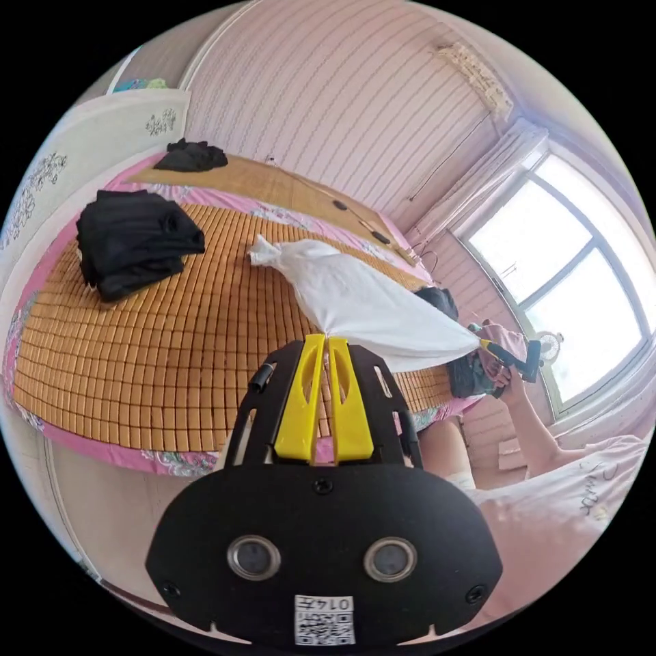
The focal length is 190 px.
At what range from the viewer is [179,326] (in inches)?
14.49

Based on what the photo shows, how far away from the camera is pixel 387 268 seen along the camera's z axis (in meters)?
1.14

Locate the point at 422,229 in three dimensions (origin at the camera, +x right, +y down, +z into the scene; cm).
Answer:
(114.3, -130.7, 202.6)

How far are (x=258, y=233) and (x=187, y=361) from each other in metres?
0.59

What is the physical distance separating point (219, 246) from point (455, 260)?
231.8 cm

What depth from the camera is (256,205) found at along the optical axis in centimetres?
81.4

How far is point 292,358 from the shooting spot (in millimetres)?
99

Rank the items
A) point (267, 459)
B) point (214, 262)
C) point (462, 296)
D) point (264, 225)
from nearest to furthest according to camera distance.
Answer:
point (267, 459), point (214, 262), point (264, 225), point (462, 296)

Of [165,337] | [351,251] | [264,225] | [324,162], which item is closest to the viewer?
[165,337]

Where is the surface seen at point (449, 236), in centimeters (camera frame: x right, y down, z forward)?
(145.3, -119.6, 191.6)

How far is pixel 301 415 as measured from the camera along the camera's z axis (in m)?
0.07

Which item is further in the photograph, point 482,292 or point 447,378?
point 482,292

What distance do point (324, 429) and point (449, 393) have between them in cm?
71.2

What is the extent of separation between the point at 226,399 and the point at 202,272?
0.37 metres

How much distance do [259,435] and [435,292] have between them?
3.515ft

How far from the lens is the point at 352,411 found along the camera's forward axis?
75mm

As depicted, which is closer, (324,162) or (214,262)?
(214,262)

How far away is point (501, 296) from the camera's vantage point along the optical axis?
4.731 ft

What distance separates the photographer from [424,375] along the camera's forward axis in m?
0.75

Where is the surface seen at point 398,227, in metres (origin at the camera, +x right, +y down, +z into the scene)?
(0.885, -1.409, 2.213)

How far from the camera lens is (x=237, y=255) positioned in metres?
0.57

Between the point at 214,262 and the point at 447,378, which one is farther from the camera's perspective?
the point at 447,378

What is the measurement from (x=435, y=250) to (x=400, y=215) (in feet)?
2.04
